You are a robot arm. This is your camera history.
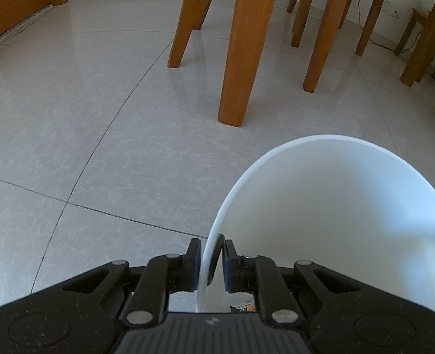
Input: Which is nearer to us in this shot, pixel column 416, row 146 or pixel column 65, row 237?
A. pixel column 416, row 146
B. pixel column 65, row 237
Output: B
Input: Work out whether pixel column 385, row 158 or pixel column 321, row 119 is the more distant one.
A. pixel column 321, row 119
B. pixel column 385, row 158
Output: A
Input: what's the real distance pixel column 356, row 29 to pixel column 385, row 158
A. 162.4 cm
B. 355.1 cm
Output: A
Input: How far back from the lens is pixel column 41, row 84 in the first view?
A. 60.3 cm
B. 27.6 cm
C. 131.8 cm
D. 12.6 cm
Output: A
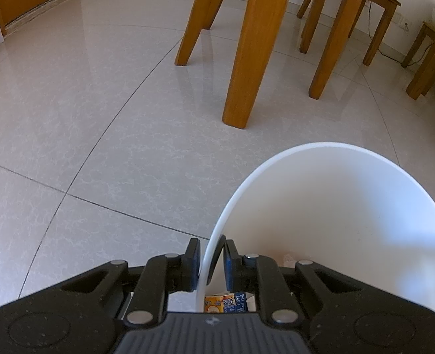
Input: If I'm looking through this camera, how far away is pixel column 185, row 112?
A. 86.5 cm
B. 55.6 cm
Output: B
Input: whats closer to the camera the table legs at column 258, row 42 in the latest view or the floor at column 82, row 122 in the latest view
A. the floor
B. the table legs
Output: B
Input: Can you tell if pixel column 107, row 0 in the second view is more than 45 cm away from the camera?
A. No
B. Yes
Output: B
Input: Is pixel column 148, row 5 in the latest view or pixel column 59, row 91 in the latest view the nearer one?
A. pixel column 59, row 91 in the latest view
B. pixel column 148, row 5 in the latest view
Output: A
